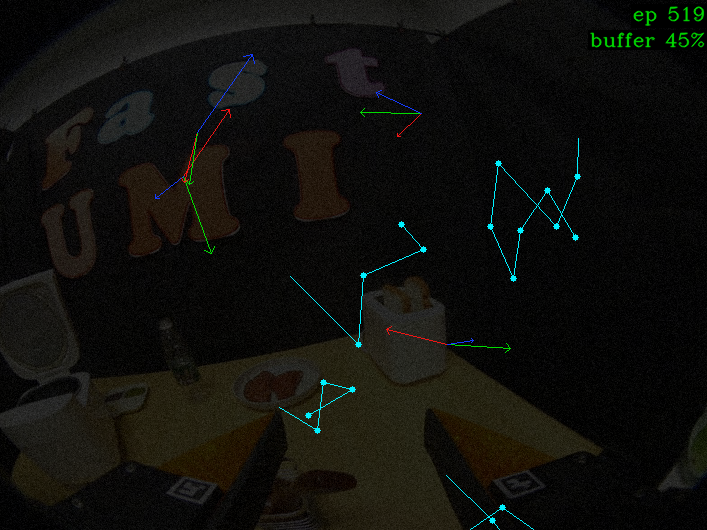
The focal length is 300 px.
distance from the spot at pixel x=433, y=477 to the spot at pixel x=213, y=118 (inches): 41
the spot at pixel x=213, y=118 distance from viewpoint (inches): 27
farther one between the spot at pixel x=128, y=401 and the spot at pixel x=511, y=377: spot at pixel x=511, y=377
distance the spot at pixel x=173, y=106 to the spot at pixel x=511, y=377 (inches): 60
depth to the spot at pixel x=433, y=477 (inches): 10
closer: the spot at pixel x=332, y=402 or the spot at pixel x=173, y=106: spot at pixel x=332, y=402
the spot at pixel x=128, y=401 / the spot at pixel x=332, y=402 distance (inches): 21
